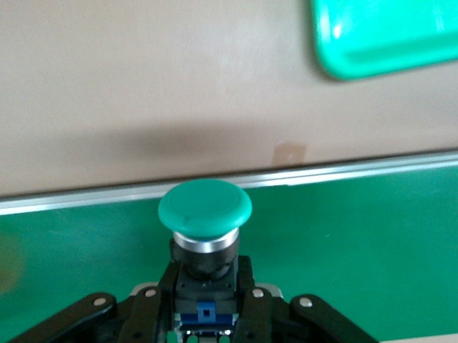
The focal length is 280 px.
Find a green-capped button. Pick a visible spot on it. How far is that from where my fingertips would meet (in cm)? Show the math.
Where the fingertips would meet: pixel (212, 273), depth ≈ 16.4 cm
Green-capped button: pixel (201, 209), depth ≈ 11.3 cm
Ahead = object depth - fingertip depth = 11.3 - 16.4 = -5.1 cm
Right of the fingertips ≈ -0.1 cm
Down from the fingertips ≈ -4.5 cm
Straight-line distance = √(ahead² + right² + down²) = √((-5.1)² + (-0.1)² + (-4.5)²) = 6.8 cm
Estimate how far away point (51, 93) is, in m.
0.23
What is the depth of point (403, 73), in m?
0.24
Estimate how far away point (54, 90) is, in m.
0.23
